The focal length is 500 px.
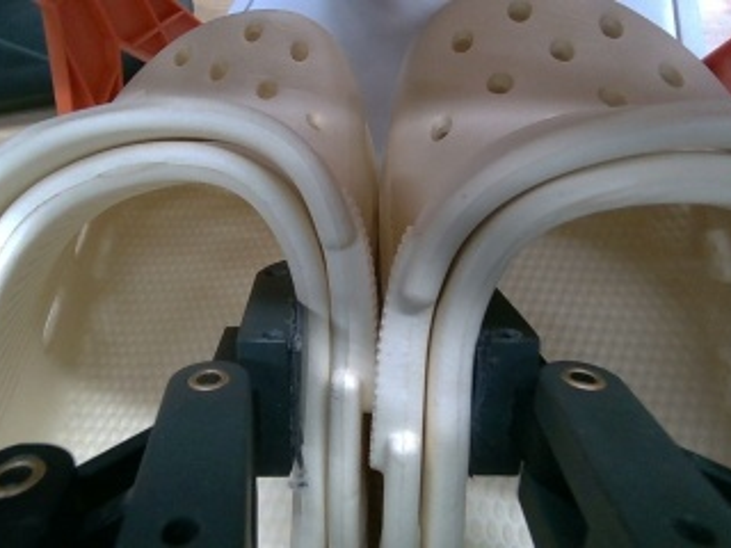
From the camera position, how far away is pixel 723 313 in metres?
0.124

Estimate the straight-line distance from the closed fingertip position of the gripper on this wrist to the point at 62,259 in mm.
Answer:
80

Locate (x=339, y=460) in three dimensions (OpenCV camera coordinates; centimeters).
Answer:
(-0.4, 3.0, 8.0)

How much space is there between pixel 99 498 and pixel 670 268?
0.449ft

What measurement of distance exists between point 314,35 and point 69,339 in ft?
0.370

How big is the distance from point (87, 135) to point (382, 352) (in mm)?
59

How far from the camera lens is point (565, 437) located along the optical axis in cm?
6.3

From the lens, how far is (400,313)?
2.92 inches

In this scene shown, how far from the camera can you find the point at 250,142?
0.077 meters

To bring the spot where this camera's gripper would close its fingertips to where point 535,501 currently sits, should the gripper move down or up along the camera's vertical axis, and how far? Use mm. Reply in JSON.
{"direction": "down", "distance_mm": 26}

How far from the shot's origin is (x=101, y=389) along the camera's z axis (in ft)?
0.473

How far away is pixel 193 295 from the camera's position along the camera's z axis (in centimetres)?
16.2

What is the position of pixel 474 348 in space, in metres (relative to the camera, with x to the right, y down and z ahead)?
(0.016, 0.011, 0.076)

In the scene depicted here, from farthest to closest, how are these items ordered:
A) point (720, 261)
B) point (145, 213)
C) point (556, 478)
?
point (145, 213) > point (720, 261) > point (556, 478)

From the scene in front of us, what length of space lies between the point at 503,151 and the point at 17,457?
73mm

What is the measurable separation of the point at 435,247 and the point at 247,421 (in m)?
0.034

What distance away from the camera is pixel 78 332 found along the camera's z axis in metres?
0.141

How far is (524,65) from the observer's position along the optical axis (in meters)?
0.116

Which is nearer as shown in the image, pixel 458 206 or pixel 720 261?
pixel 458 206

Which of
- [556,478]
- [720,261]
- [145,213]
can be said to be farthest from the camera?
[145,213]

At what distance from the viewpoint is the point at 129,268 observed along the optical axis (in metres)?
0.155

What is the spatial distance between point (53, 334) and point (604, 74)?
0.497 feet

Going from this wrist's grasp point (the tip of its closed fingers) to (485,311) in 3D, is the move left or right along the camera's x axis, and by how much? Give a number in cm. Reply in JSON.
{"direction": "right", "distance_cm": 1.8}

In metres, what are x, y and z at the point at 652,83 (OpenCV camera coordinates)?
(0.061, -0.041, 0.110)

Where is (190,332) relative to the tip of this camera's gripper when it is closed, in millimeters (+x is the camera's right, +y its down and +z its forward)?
(-57, 13, 47)

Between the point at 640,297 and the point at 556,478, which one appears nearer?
the point at 556,478

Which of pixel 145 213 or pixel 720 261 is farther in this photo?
pixel 145 213
